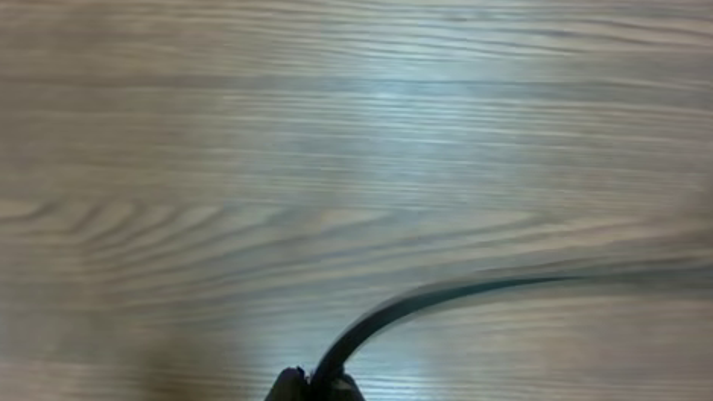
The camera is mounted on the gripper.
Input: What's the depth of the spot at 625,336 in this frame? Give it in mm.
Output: 362
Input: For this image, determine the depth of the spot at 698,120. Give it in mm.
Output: 353
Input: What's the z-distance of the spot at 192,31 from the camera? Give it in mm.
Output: 338
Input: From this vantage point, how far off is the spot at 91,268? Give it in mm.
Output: 346
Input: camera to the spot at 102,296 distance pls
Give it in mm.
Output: 348
